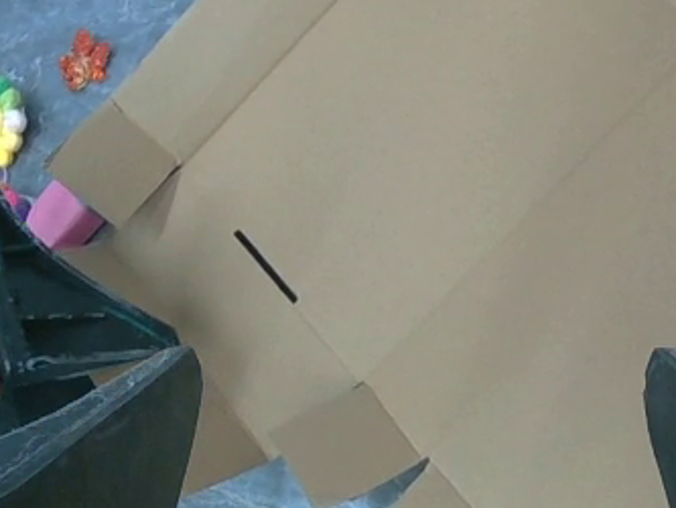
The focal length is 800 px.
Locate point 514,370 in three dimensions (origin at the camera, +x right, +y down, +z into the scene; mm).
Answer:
(88, 58, 389)

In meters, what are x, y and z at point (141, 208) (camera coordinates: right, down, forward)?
(-0.125, -0.029, 0.529)

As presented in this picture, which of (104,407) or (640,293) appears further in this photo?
(640,293)

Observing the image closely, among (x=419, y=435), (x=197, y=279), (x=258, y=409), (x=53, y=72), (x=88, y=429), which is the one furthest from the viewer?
(x=53, y=72)

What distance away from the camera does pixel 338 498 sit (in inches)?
15.99

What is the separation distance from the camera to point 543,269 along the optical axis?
39.9cm

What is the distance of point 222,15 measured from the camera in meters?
0.483

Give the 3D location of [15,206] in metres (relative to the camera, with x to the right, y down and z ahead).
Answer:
(-0.220, -0.033, 0.573)

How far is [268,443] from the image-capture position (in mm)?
439

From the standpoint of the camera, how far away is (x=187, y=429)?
0.149 m

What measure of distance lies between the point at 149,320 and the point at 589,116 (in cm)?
25.3

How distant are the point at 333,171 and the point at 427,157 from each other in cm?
5.9

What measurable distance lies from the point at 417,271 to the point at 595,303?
99mm

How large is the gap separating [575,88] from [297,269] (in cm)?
18.7

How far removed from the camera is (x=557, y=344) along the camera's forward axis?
1.256 ft

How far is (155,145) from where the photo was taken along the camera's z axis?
509 millimetres

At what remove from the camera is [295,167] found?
1.607 feet

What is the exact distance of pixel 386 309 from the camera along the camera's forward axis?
0.432 m

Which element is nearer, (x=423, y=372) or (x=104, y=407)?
(x=104, y=407)

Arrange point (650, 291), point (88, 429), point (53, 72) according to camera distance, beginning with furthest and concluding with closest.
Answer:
point (53, 72) → point (650, 291) → point (88, 429)

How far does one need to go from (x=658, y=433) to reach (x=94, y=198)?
1.437ft

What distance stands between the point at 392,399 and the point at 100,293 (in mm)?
155
